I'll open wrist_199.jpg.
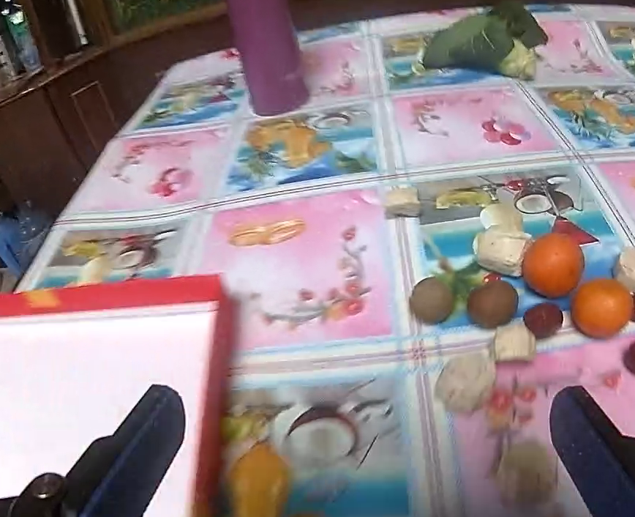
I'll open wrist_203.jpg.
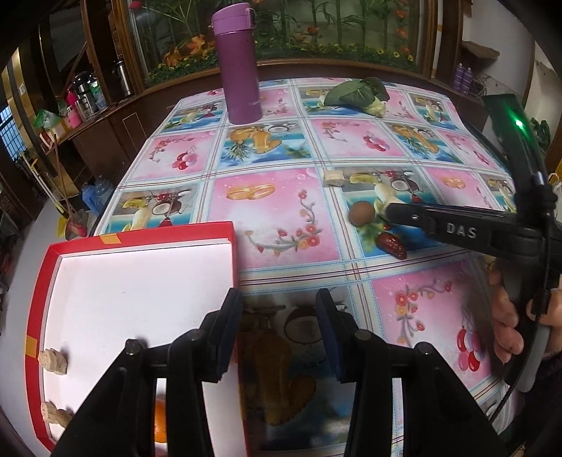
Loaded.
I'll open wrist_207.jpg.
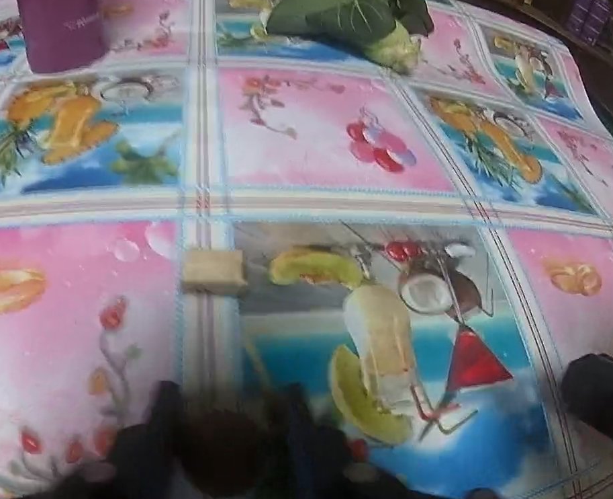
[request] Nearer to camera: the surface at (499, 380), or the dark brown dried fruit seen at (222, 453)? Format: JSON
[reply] {"answer": "dark brown dried fruit seen at (222, 453)"}
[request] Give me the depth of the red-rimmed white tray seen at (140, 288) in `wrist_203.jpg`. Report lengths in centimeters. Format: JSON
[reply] {"answer_cm": 16.5}
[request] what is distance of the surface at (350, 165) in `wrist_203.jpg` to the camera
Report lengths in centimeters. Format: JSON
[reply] {"answer_cm": 25.5}
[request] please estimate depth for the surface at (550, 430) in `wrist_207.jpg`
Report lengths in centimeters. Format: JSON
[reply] {"answer_cm": 14.0}
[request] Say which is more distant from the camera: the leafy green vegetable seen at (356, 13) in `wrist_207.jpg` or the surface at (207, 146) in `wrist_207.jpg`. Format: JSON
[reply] {"answer": "leafy green vegetable seen at (356, 13) in `wrist_207.jpg`"}
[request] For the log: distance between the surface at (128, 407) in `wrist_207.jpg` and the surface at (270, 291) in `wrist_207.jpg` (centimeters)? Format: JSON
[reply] {"answer_cm": 6.7}
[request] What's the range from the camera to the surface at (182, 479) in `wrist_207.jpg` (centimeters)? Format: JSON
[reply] {"answer_cm": 10.5}
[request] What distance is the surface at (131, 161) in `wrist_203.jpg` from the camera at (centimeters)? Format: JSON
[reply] {"answer_cm": 113.6}
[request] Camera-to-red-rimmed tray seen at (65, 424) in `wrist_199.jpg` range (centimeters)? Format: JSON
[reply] {"answer_cm": 21.1}
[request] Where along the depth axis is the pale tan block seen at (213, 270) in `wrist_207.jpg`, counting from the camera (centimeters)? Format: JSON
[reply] {"answer_cm": 13.5}
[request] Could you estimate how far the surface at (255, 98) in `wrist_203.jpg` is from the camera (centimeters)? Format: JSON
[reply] {"answer_cm": 31.7}
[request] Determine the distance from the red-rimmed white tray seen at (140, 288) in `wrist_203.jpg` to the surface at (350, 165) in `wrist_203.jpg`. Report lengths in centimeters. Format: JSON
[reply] {"answer_cm": 27.3}
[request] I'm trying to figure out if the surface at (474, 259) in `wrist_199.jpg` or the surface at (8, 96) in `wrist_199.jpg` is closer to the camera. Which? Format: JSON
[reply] {"answer": "surface at (474, 259) in `wrist_199.jpg`"}
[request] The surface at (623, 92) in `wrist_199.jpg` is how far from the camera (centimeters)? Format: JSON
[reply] {"answer_cm": 36.7}
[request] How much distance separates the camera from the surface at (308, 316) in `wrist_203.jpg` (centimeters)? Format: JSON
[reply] {"answer_cm": 15.5}
